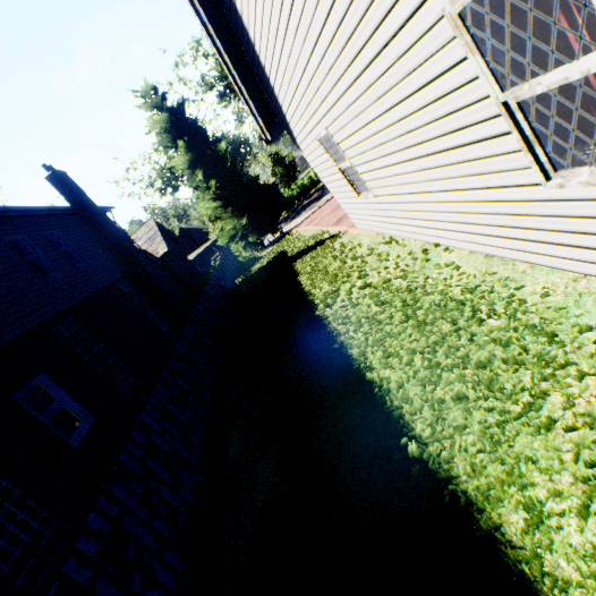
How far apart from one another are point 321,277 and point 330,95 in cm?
371

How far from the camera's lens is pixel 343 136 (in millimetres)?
5983

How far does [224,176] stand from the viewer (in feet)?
81.8

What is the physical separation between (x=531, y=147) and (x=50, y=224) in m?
14.5

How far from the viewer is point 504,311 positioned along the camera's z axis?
3698 mm

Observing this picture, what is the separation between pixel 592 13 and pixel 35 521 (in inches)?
344

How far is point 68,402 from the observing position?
796cm

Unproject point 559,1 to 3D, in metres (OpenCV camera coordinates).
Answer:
(1.61, -1.83, 2.29)

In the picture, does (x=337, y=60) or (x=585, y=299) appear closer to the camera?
(x=585, y=299)

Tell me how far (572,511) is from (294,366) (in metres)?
3.55

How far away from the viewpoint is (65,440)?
717 centimetres

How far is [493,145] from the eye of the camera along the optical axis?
318 cm

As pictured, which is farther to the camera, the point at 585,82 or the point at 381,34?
the point at 381,34

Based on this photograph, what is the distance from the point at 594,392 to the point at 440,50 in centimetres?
275

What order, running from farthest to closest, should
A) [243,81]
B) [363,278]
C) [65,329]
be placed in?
[65,329], [243,81], [363,278]

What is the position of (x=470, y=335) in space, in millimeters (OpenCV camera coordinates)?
(1719, 375, 3725)

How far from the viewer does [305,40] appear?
467 cm

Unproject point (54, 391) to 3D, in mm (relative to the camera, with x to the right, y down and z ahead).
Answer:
(-5458, 2091, 7898)

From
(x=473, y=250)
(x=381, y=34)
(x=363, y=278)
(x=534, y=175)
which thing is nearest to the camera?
(x=534, y=175)

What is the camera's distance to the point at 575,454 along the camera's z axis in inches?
90.4

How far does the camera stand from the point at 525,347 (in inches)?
124

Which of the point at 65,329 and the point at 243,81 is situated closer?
the point at 243,81

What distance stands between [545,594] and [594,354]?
1634 mm
